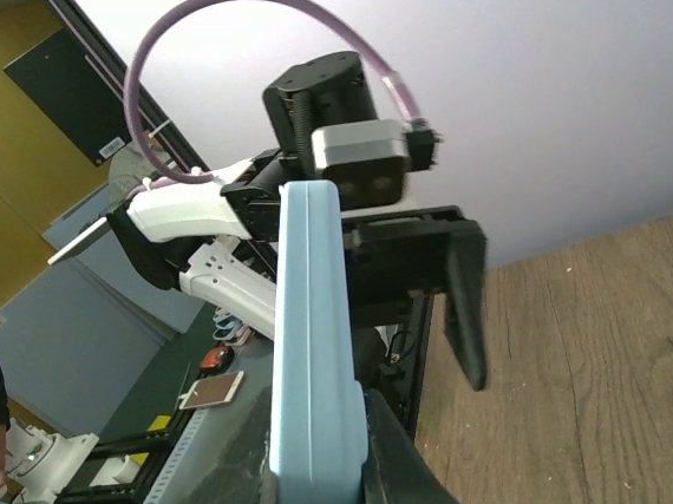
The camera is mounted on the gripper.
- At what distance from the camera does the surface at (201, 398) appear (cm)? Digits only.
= 91.0
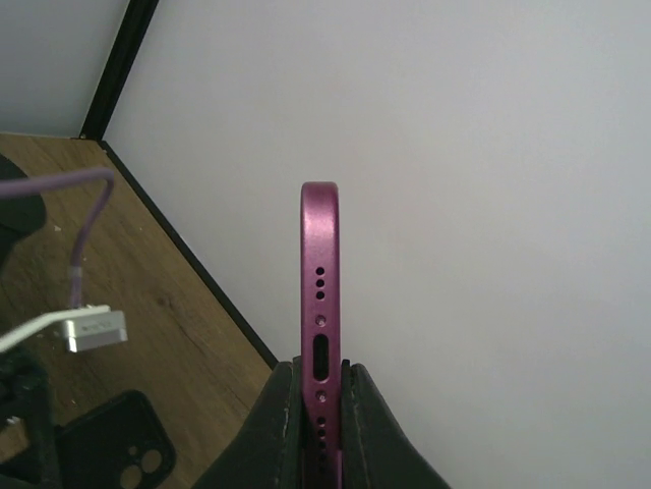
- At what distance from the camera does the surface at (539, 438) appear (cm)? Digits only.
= 48.3
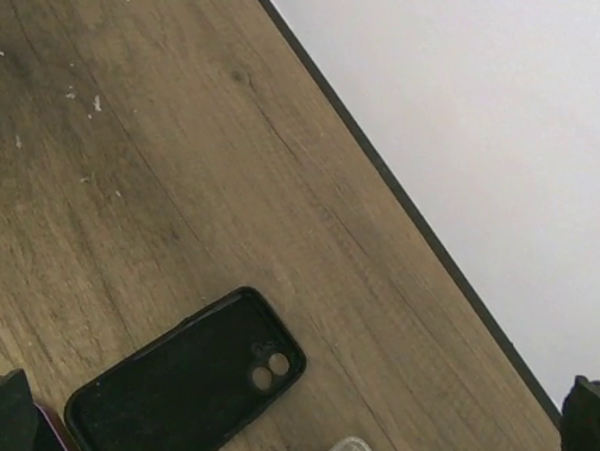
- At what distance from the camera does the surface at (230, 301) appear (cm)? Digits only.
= 38.5
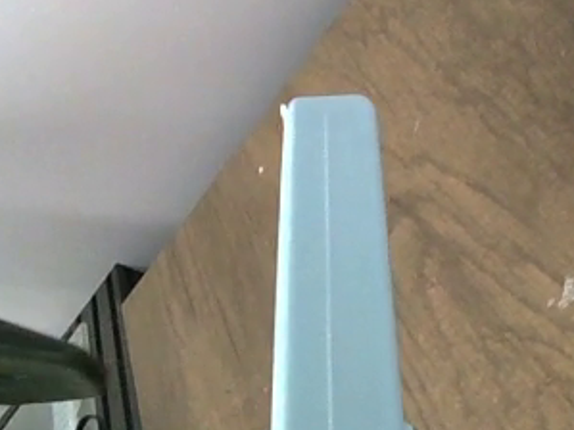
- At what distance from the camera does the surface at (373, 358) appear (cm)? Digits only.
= 7.3
